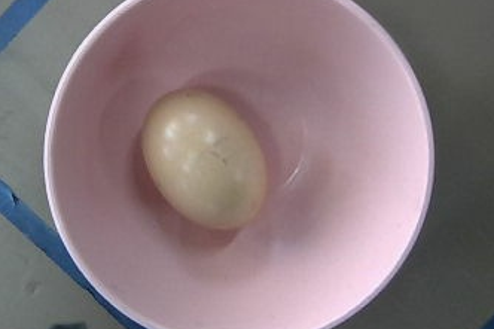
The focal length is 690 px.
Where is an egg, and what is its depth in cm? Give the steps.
Position in the image: (204, 161)
Edges: (152, 107), (258, 212)
Apparent span = √((258 - 152)² + (212 - 107)²) = 149 px
True span ≈ 5.8 cm
Distance from the camera = focal length × true span / apparent span = 690 × 5.8 / 149 = 26.9 cm
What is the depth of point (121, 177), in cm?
27.6
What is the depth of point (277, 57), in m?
0.277
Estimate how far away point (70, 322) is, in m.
0.300
